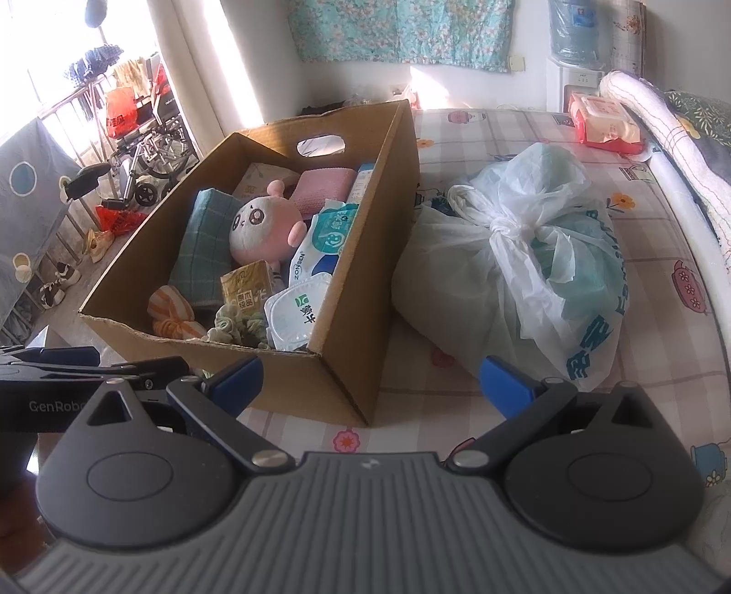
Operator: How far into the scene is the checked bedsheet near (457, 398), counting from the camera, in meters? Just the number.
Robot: 0.254
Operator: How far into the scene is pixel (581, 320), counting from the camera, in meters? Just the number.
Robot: 0.213
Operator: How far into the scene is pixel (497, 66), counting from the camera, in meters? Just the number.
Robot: 1.535
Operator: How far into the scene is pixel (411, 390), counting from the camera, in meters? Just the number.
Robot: 0.268
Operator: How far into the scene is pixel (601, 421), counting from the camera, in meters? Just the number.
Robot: 0.059
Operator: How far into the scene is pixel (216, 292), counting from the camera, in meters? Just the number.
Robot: 0.364
